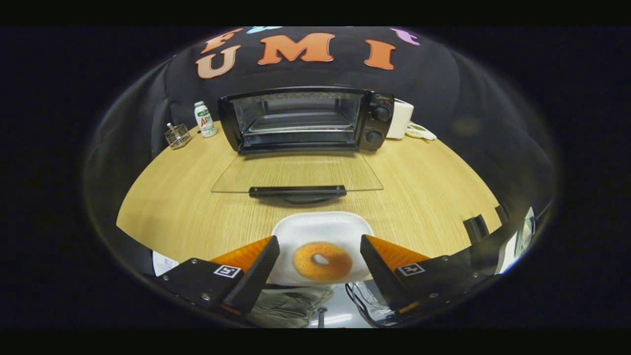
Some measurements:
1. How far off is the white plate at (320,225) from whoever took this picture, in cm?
22 cm
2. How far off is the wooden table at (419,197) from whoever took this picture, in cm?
27 cm
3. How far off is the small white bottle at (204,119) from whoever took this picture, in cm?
44 cm
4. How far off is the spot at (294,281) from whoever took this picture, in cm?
16 cm
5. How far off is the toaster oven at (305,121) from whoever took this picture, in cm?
37 cm
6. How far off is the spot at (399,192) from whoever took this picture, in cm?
28 cm
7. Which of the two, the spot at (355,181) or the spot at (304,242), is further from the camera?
the spot at (355,181)
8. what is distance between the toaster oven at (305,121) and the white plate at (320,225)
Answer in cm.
29 cm
